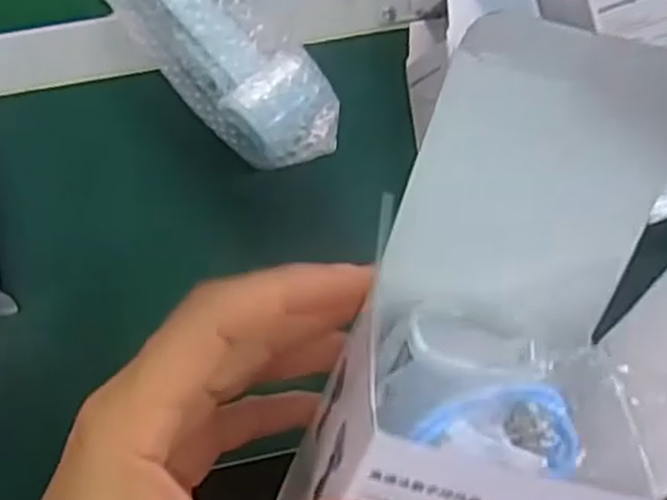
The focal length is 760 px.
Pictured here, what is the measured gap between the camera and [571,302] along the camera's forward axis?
0.254m

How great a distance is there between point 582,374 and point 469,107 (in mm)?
89

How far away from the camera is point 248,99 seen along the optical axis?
0.514 m

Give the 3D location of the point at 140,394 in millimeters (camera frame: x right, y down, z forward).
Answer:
(-53, 40, 202)

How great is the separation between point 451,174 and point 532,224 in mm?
29

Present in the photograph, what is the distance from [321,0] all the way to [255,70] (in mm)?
123

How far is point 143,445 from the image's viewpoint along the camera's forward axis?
7.92 inches

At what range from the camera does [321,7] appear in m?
0.608

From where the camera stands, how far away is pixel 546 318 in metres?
0.253

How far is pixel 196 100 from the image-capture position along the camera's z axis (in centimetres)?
52.7

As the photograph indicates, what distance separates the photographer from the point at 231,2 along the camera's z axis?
19.83 inches

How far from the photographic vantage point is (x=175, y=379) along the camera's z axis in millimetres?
204

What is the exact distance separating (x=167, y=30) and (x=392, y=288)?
325 mm

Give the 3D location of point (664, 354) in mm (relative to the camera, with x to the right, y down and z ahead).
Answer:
(86, 30, 230)

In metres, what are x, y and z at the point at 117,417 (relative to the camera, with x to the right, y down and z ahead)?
(-0.060, 0.047, 0.202)

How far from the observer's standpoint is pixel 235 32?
0.505 m
